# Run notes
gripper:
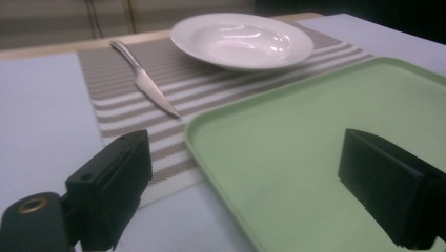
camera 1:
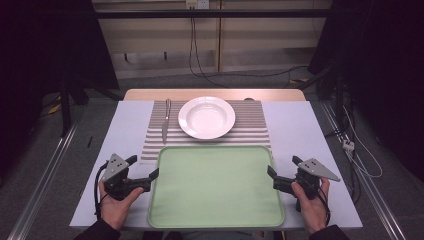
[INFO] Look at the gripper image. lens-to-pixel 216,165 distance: 195 mm.
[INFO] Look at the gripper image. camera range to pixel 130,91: 268 mm.
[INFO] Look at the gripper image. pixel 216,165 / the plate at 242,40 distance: 273 mm.
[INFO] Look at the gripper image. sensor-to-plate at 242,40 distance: 394 mm.
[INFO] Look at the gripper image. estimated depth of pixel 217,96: 275 mm.
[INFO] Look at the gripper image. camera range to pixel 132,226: 155 mm.
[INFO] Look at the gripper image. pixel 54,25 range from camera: 1027 mm.
